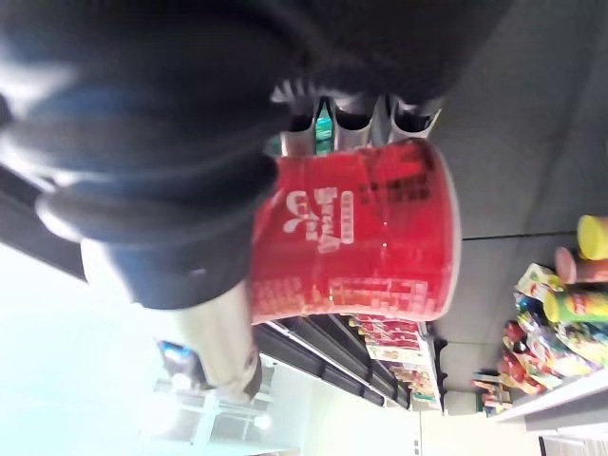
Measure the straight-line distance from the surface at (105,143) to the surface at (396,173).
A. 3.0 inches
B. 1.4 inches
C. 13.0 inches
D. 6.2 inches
A.
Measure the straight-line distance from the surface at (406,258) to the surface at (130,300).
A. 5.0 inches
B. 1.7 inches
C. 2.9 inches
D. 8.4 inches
C.
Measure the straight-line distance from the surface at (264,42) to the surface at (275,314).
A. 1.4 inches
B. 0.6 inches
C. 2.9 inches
C.
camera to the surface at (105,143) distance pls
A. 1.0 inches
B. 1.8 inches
B.
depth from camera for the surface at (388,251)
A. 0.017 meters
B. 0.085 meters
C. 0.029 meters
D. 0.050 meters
B.
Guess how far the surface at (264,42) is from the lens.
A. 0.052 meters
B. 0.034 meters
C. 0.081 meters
A.
